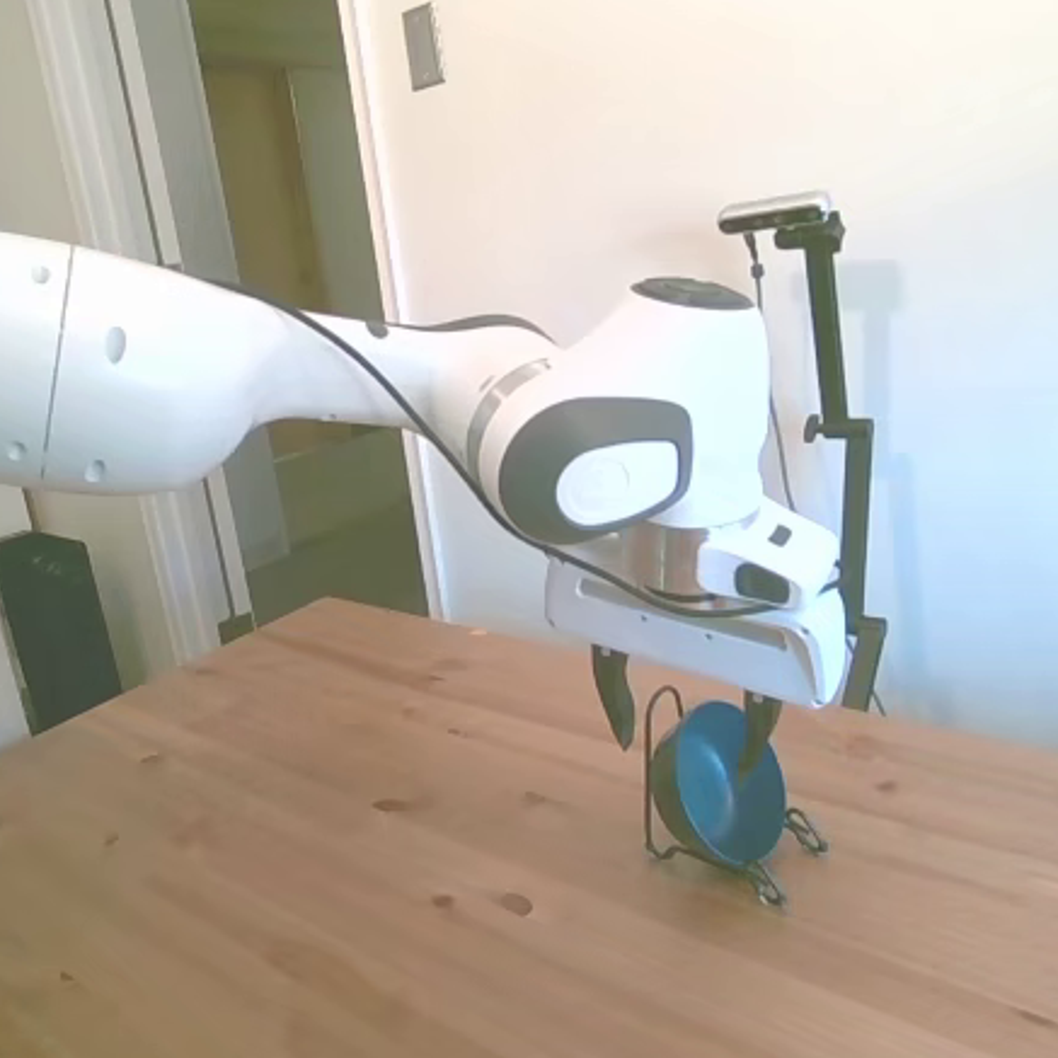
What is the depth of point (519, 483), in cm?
48.8
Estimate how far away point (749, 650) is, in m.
0.587
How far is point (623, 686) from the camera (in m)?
0.670
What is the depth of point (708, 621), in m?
0.598
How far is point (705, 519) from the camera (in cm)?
54.3
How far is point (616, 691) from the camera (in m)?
0.676
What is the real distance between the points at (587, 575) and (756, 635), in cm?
11.6
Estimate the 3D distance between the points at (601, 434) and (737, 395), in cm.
8.8
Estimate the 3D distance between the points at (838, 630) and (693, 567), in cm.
9.4
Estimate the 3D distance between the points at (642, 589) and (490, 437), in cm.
17.9
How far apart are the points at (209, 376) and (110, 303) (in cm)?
4.9
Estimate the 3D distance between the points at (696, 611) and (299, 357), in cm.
29.0
